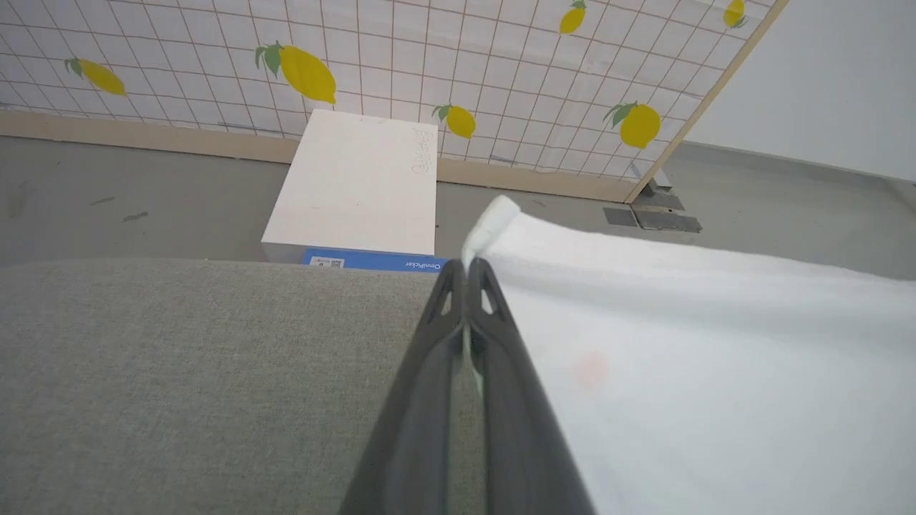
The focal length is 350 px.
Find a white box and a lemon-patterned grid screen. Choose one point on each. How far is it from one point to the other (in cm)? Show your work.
White box: pixel (357, 186), depth: about 53.7 cm
Lemon-patterned grid screen: pixel (429, 57), depth: about 55.4 cm
Difference in the image plane: about 23.4 cm
Depth difference = 55.4 - 53.7 = 1.7 cm
Straight-line distance = sqrt(difference in the image plane^2 + depth difference^2) = sqrt(23.4^2 + 1.7^2) = 23.5 cm
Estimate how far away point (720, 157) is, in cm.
97.1
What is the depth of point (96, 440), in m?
0.134
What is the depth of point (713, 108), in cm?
83.4
